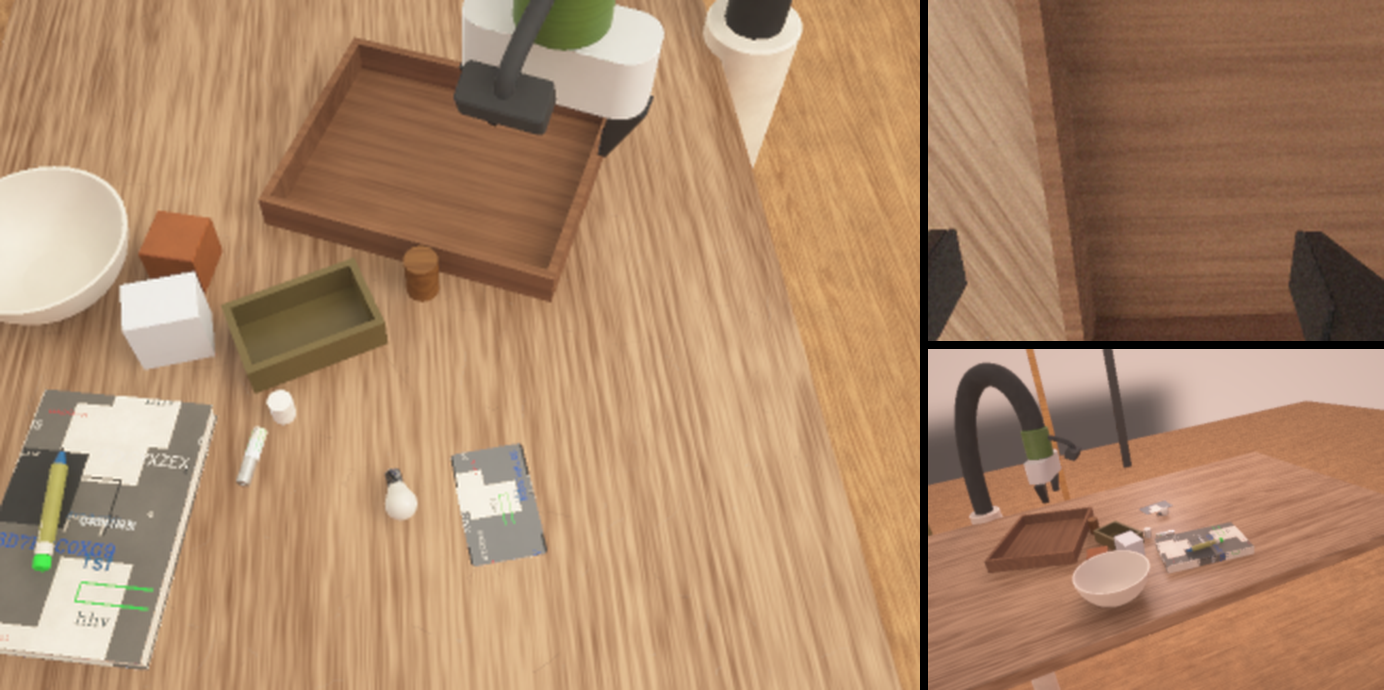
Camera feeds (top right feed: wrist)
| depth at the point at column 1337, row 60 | 0.188 metres |
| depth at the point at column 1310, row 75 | 0.191 metres |
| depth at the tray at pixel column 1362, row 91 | 0.194 metres |
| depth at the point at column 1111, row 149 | 0.209 metres |
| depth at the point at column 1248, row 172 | 0.213 metres |
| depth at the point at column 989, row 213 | 0.229 metres |
